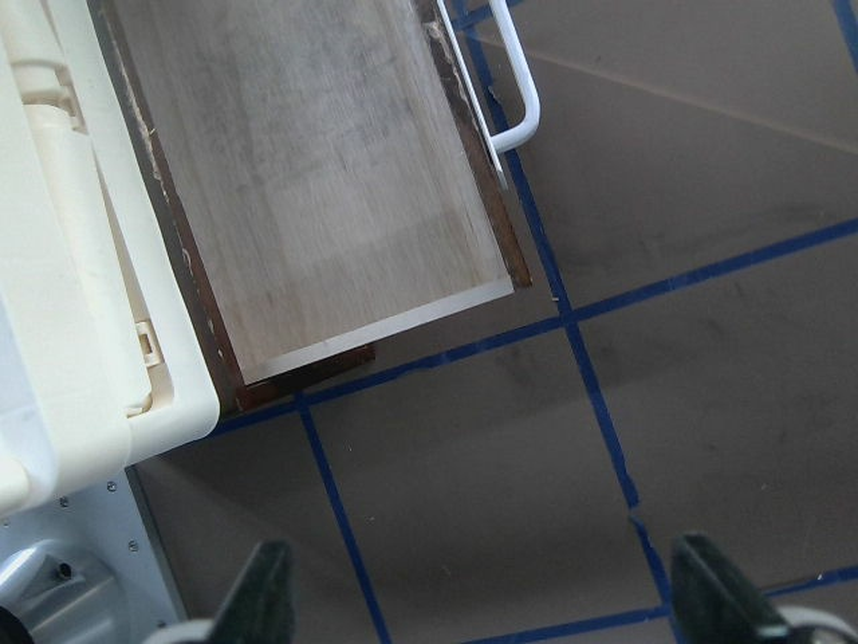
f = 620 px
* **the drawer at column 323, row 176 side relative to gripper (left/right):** left
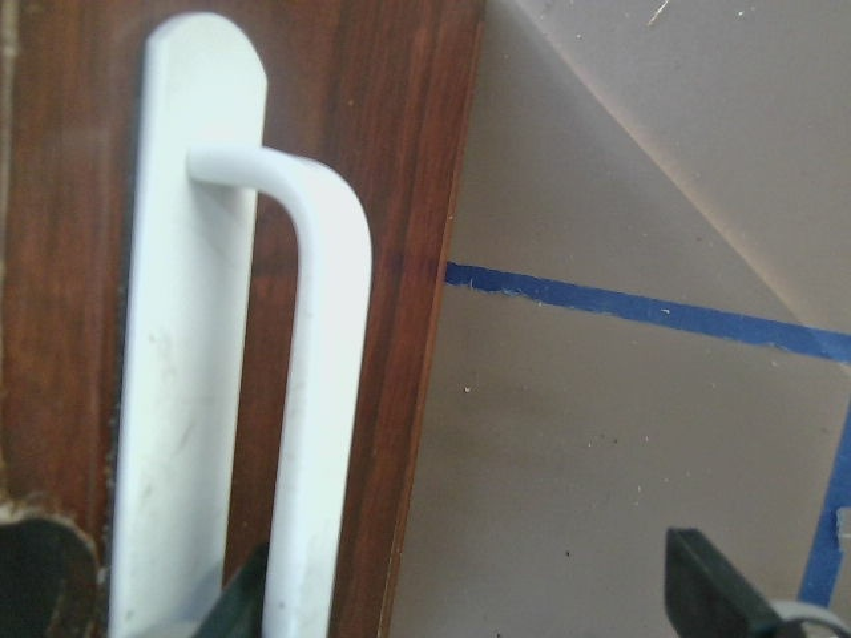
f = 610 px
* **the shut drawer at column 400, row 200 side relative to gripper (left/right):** left
